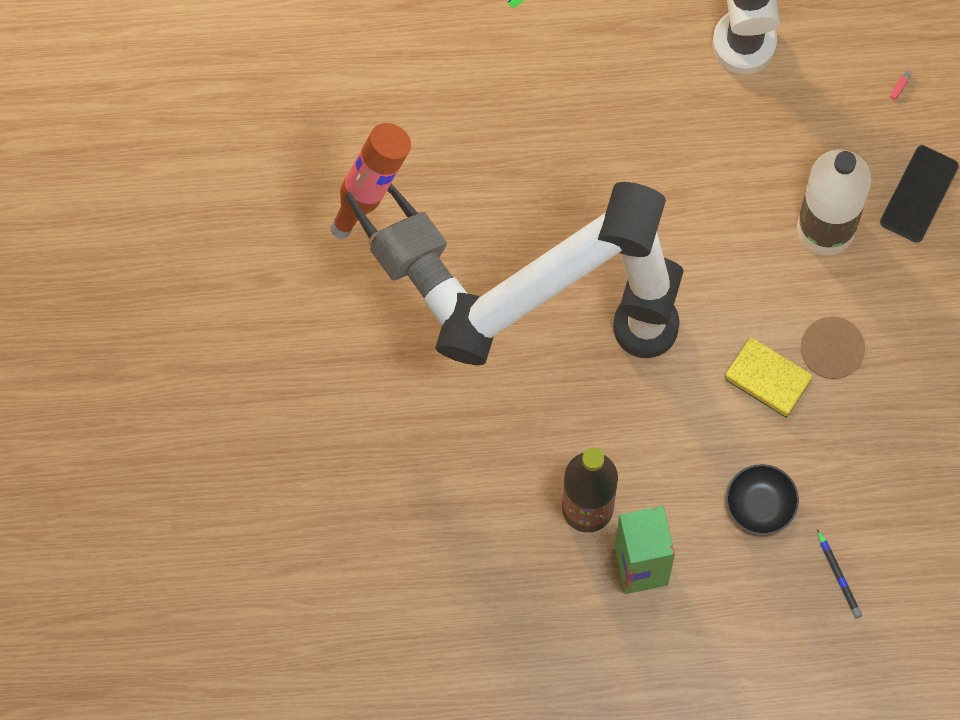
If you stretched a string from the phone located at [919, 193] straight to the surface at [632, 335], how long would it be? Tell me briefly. approx 0.49 m
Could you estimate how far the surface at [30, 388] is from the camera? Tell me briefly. About 5.47 m.
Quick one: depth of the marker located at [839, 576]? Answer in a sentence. That's 5.38 m.
